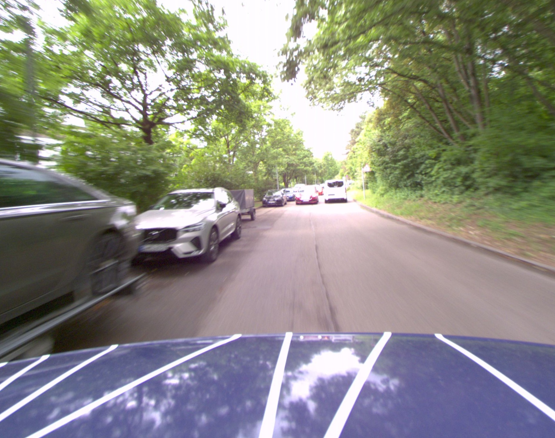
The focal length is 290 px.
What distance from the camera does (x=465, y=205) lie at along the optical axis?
34.7 feet

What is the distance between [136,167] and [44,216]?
6.32 m

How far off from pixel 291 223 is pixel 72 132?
889 cm

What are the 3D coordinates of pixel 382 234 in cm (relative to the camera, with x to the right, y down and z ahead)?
(358, 50, 983)

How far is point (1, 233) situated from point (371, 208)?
58.7 feet

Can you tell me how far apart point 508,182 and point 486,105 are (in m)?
5.46

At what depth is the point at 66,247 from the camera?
2.76m

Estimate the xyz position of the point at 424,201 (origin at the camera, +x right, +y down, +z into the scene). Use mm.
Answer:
(7297, -861, 14073)

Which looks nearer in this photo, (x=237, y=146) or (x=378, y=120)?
(x=378, y=120)

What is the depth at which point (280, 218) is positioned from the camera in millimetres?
15832

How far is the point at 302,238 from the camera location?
9907 millimetres

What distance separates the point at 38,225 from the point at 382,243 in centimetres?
774

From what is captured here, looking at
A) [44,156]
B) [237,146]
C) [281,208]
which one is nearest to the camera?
[44,156]

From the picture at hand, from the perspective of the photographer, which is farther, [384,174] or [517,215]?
[384,174]

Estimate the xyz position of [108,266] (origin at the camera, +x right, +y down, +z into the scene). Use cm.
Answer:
(-187, 51, 341)

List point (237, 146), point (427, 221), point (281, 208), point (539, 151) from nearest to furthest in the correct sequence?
point (539, 151) → point (427, 221) → point (281, 208) → point (237, 146)

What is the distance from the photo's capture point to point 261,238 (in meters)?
9.90

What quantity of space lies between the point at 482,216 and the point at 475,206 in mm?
1405

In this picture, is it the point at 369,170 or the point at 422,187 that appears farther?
the point at 369,170

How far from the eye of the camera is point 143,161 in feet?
28.0

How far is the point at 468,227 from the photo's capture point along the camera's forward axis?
8.52 m

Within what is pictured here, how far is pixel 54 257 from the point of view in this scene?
2.61 metres

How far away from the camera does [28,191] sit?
2682 millimetres
